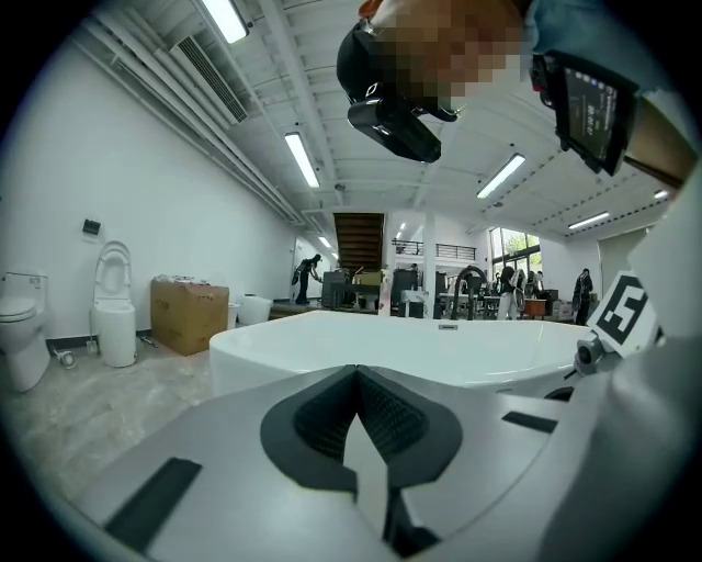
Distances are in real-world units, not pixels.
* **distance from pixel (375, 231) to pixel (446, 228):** 4.42 metres.
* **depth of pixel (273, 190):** 2.82 metres.
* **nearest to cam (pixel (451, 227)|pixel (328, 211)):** Pixel (328, 211).
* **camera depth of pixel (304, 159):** 2.06 metres.
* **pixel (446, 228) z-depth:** 6.87 metres.
